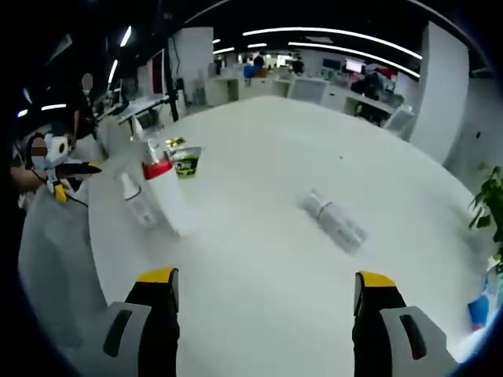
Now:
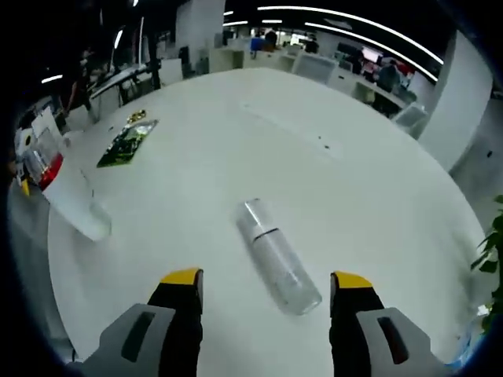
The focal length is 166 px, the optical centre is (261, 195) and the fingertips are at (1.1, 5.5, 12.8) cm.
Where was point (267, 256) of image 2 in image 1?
[330, 217]
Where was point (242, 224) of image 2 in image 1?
[308, 207]
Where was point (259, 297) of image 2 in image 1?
[330, 245]
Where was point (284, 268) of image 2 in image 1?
[341, 220]
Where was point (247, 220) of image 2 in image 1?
[313, 203]
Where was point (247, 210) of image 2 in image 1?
[311, 197]
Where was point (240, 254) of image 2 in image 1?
[311, 224]
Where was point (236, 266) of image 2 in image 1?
[311, 231]
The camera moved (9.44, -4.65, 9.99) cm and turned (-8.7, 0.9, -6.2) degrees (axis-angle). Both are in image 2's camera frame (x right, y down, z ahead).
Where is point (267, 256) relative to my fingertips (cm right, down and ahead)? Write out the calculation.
Match in image 1: (330, 217)
Lens distortion: too large to triangulate
Depth by eye ≈ 14.2 cm
Right of the camera ≈ 0.5 cm
Down from the camera ≈ 5.5 cm
From the fingertips = (right, down, depth) − fingertips = (0.5, 5.5, 14.2) − (1.1, 5.5, 12.8) = (-0.6, 0.0, 1.4) cm
Would closing now pinch that exact spot? maybe
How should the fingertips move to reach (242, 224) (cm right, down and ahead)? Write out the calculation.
Match in image 1: (308, 207)
Lens distortion: small
Without the rotation = (308, 207) rotated by (8.7, -0.9, 6.2) degrees = (305, 187)
Parallax in x = 305 − 242 = 63 px
Pixels from centre = 305 − 261 = 44 px
Depth = (focal length × move right − pixels from centre × move ahead) ÷ parallax = (166 × 9.44 − 44 × 9.99) ÷ 63 = (1567.04 − 439.56) ÷ 63 = 1127.48 ÷ 63 = 17.9 cm
Right of the camera = (x − centre x) × depth ÷ focal length = (242 − 261) × 17.9 ÷ 166 = -2.0 cm
Down from the camera = (y − centre y) × depth ÷ focal length = (224 − 195) × 17.9 ÷ 166 = 3.1 cm
From the fingertips = (right, down, depth) − fingertips = (-2.0, 3.1, 17.9) − (1.1, 5.5, 12.8) = (-3.1, -2.4, 5.1) cm
Would closing now pinch that exact spot? no
